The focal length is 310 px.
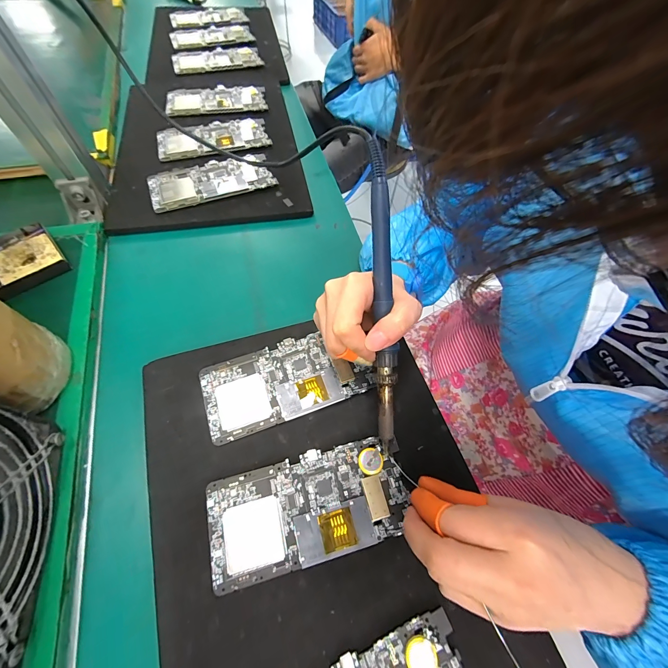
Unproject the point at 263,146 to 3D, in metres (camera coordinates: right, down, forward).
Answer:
(-0.101, -0.269, 0.444)

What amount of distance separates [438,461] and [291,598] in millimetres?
147

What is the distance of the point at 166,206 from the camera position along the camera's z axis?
37.4 cm

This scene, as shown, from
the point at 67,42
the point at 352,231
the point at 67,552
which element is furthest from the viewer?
the point at 67,42

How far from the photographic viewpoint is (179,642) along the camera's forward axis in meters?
0.199

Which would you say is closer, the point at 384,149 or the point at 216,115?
the point at 216,115

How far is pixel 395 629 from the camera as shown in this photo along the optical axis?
206 mm

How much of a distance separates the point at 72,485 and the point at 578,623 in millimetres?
347

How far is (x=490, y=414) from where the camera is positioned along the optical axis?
14.32 inches

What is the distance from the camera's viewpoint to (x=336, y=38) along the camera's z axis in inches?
81.54

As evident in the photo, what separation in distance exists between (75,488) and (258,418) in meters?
0.144

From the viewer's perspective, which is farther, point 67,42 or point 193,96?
point 67,42

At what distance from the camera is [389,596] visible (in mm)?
218

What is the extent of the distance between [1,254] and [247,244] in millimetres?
242

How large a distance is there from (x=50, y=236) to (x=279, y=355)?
289 mm

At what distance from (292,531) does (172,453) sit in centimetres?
11.5

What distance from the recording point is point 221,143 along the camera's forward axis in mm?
440

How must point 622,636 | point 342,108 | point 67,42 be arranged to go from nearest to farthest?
1. point 622,636
2. point 67,42
3. point 342,108

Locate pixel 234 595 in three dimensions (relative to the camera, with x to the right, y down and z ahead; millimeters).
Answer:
(-68, 177, 209)

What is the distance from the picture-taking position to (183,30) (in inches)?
23.20

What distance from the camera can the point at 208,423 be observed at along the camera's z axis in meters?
0.264

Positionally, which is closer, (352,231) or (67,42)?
(352,231)

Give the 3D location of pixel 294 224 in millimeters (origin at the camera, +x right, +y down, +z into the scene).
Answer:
(-51, -141, 398)
